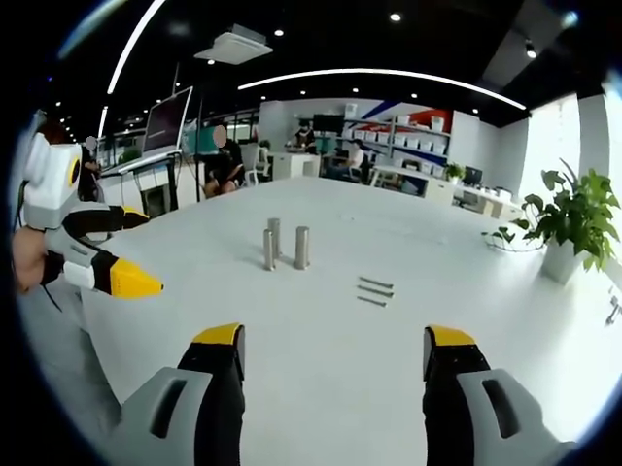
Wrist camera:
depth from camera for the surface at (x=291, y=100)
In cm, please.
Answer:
513.7 centimetres.
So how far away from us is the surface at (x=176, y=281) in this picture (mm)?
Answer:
243 millimetres.
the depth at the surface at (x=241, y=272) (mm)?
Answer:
289 millimetres.
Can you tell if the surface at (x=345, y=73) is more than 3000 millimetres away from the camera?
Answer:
Yes.
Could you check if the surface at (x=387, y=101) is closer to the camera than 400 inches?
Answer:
Yes.
